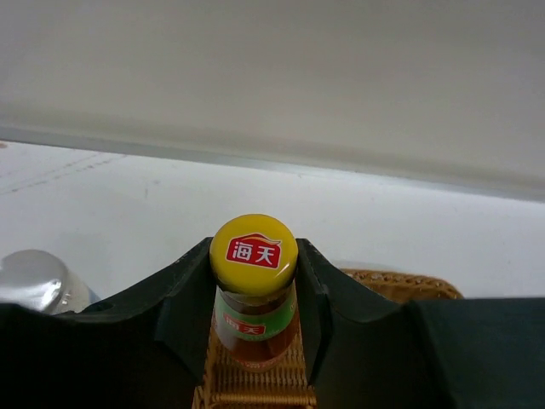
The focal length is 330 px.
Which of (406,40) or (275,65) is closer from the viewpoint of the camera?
(406,40)

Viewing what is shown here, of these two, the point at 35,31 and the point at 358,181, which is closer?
the point at 35,31

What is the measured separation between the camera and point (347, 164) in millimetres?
544

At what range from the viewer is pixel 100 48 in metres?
0.394

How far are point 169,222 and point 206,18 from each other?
252 millimetres

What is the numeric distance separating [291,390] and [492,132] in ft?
1.420

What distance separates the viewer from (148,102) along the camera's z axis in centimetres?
46.3

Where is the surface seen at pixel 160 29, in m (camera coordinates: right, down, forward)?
(-0.118, -0.201, 0.368)

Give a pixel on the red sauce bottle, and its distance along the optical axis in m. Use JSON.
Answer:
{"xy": [254, 328], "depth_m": 0.145}

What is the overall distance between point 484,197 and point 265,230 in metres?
0.546

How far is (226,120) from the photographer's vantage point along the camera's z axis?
482mm

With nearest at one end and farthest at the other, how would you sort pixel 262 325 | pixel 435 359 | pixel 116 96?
pixel 435 359
pixel 262 325
pixel 116 96

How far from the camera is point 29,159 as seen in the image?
18.87 inches

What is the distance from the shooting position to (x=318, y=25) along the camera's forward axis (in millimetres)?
352

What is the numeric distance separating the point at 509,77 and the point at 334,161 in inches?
9.70

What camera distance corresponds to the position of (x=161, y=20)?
1.179ft

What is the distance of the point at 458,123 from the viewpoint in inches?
17.83

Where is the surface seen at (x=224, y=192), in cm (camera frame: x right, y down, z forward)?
(-6.1, -2.5, 48.6)
